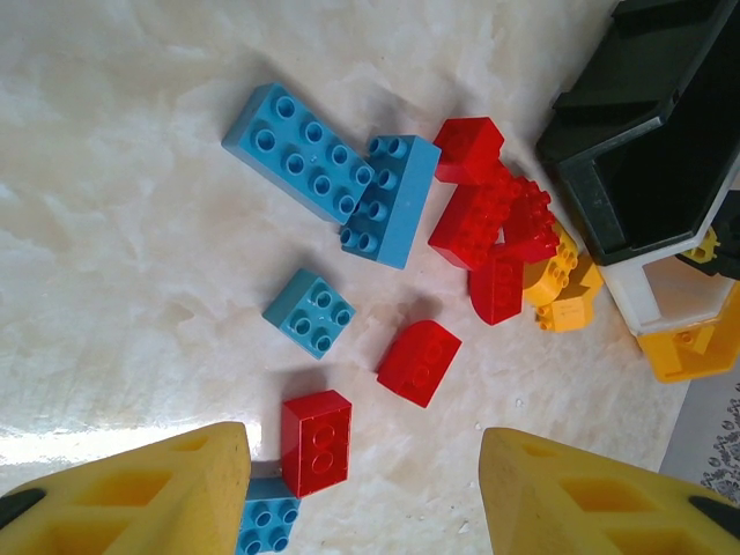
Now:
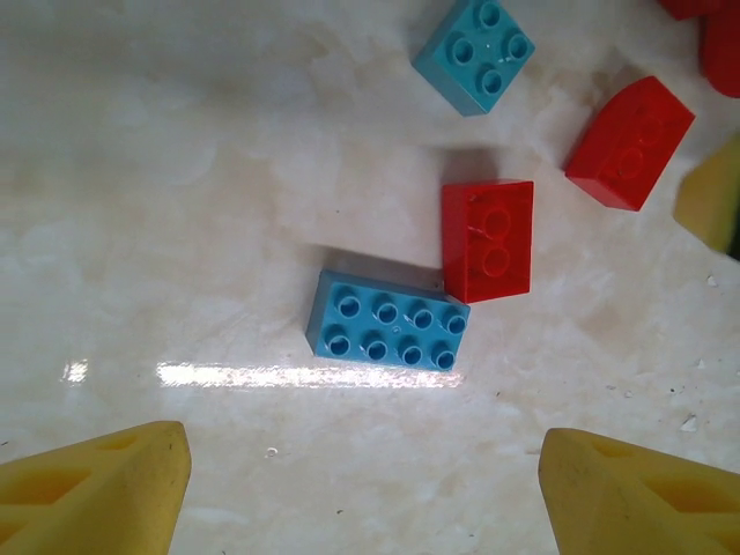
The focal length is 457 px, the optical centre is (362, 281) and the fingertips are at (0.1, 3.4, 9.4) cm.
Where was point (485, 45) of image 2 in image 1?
[319, 318]
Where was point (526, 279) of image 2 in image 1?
[345, 470]
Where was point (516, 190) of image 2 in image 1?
[339, 412]
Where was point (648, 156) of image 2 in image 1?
[432, 370]
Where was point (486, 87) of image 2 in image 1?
[318, 347]
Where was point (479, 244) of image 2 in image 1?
[310, 452]
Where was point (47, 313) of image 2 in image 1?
out of view
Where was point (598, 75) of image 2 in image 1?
[401, 305]
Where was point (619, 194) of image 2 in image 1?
[413, 398]
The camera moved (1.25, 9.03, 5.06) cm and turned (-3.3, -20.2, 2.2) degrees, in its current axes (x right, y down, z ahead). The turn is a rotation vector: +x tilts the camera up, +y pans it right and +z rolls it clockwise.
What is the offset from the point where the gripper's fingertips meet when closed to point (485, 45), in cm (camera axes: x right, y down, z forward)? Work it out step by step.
Match in image 1: (319, 318)
Lens distortion: small
With the camera's turn undone = (319, 318) rotated by (3.3, 20.2, -2.2) degrees = (484, 291)
Parallax in y = 291 - 45 = 246 px
Pixels from centre = 291 - 281 = 10 px
Depth = (focal length * move down - pixels from centre * move ahead) / parallax = (457 * 9.03 - 10 * 5.06) / 246 = (4126.71 - 50.6) / 246 = 4076.11 / 246 = 16.6 cm
Right of the camera = (x - centre x) * depth / focal length = (485 - 362) * 16.6 / 457 = 4.5 cm
Down from the camera = (y - centre y) * depth / focal length = (45 - 281) * 16.6 / 457 = -8.6 cm
Offset = (right, down, depth) - fingertips = (4.5, -8.6, 16.6) - (0.1, 3.4, 9.4) = (4.4, -12.0, 7.2) cm
Between the fingers? no
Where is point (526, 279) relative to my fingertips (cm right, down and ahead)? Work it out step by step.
Match in image 1: (345, 470)
Lens distortion: small
With the camera's turn undone = (345, 470) rotated by (3.3, 20.2, -2.2) degrees = (517, 446)
Parallax in y = 446 - 279 = 167 px
Pixels from centre = 446 - 281 = 165 px
Depth = (focal length * move down - pixels from centre * move ahead) / parallax = (457 * 9.03 - 165 * 5.06) / 167 = (4126.71 - 834.9) / 167 = 3291.81 / 167 = 19.7 cm
Right of the camera = (x - centre x) * depth / focal length = (526 - 362) * 19.7 / 457 = 7.1 cm
Down from the camera = (y - centre y) * depth / focal length = (279 - 281) * 19.7 / 457 = -0.1 cm
Offset = (right, down, depth) - fingertips = (7.1, -0.1, 19.7) - (0.1, 3.4, 9.4) = (7.0, -3.5, 10.3) cm
Between the fingers? no
